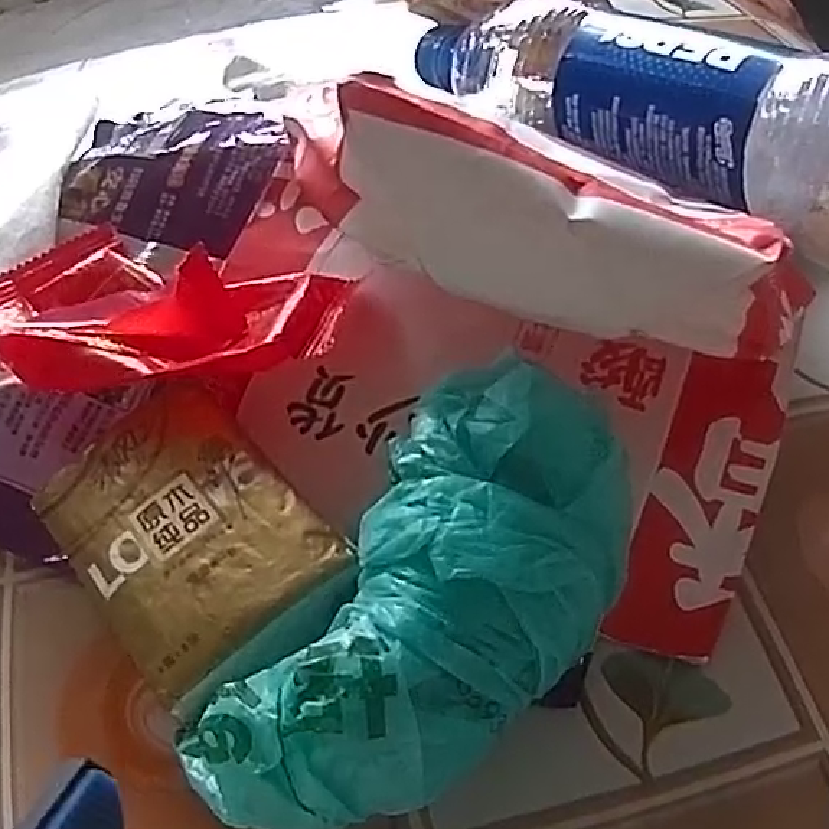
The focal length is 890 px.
Find a red wrapper. Give the pixel, then the depth in millimeters.
127,307, 212 millimetres
blue label visible?
Yes.
Can you see a green plastic bag?
Yes.
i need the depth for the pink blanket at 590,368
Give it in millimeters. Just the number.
Pink blanket not found.
